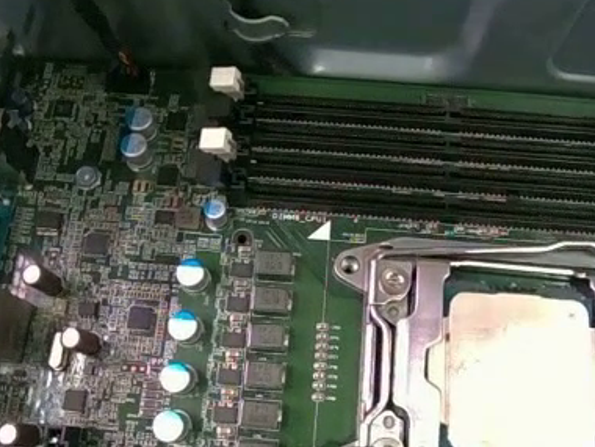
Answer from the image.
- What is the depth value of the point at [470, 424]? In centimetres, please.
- Its depth is about 16.0 centimetres.
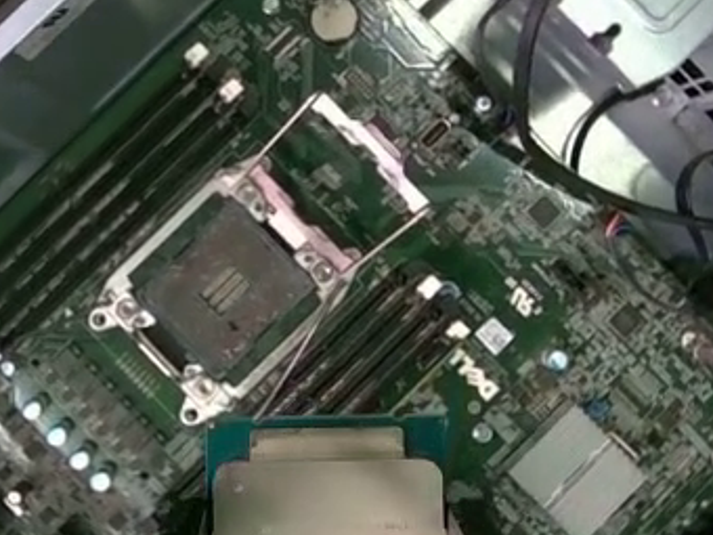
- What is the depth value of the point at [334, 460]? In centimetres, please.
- Its depth is about 15.6 centimetres.
